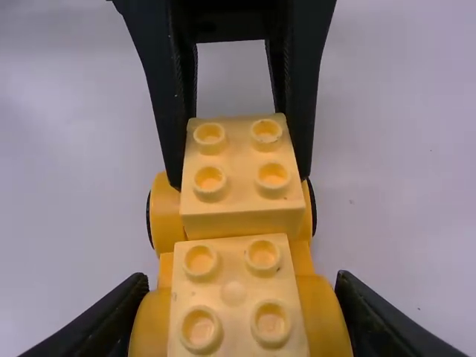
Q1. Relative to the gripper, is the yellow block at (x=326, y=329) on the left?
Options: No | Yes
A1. No

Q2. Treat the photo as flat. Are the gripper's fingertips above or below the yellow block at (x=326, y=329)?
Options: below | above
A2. above

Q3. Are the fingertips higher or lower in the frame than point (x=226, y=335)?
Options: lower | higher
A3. higher

